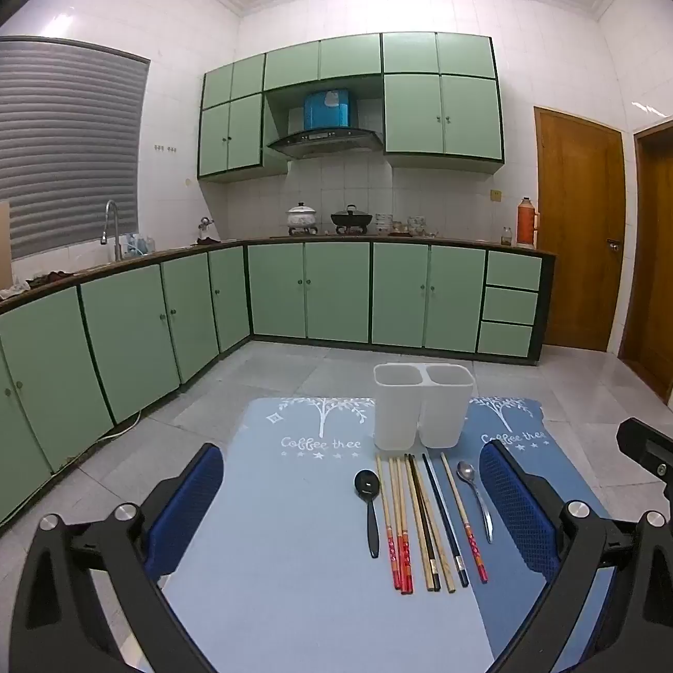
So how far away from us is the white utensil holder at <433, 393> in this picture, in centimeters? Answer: Somewhere near 45.0 cm.
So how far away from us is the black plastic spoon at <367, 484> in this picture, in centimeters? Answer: Somewhere near 40.6 cm.
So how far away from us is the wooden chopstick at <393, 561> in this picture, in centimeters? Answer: Somewhere near 29.9 cm.
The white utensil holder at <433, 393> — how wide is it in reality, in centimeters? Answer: Around 14.1 cm, I'd say.
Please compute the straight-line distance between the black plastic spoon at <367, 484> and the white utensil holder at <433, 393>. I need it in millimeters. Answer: roughly 161 mm
